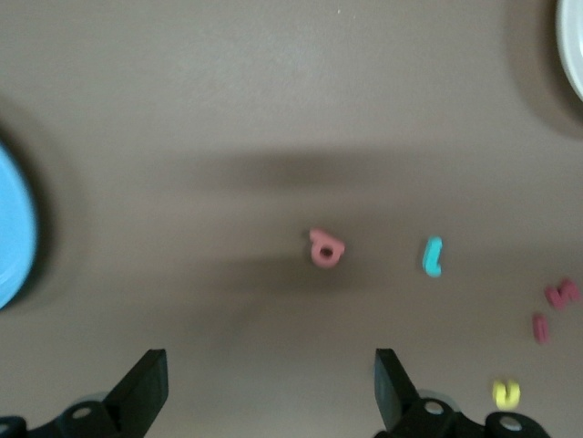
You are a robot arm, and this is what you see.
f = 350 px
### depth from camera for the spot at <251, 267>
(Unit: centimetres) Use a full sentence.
The range from the camera to the spot at <251, 267> is 30.7cm.

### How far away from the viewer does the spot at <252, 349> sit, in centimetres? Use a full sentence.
The depth of the spot at <252, 349> is 33.1cm.

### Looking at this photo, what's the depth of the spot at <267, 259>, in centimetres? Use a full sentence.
From the lens, the spot at <267, 259> is about 30.6cm away.

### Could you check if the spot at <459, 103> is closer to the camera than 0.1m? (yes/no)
No.

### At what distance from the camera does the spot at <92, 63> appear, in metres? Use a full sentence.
Measured from the camera, the spot at <92, 63> is 0.256m away.

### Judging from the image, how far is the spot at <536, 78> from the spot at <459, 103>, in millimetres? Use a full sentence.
Measured point to point, the spot at <536, 78> and the spot at <459, 103> are 61mm apart.

